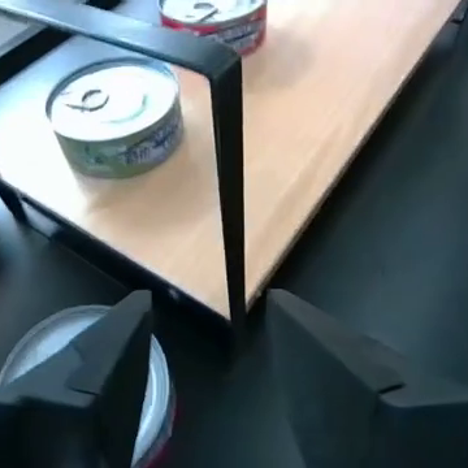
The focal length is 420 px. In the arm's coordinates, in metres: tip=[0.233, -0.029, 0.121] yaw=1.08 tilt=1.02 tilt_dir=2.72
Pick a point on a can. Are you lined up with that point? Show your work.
Can: at (113, 108)
Going straight down, the gripper lands at: (227, 438)
Offset right in the image ≈ -0.055 m
Offset up in the image ≈ 0.173 m
Image right, in the arm's axes = (cos(yaw), sin(yaw)) = (cos(1.08), sin(1.08)) = (0.471, 0.882)
Image up, in the arm's axes = (-sin(yaw), cos(yaw)) = (-0.882, 0.471)
Move = offset right · image right + offset up · image up = -0.055 · (0.471, 0.882) + 0.173 · (-0.882, 0.471) = (-0.178, 0.033) m
Target = tip + move = (0.233, -0.029) + (-0.178, 0.033) = (0.055, 0.004) m
Length of the move = √((-0.178)² + 0.033²) = 0.181 m
Lined up (within 0.02 m)? 0.181 ≥ 0.02, so no
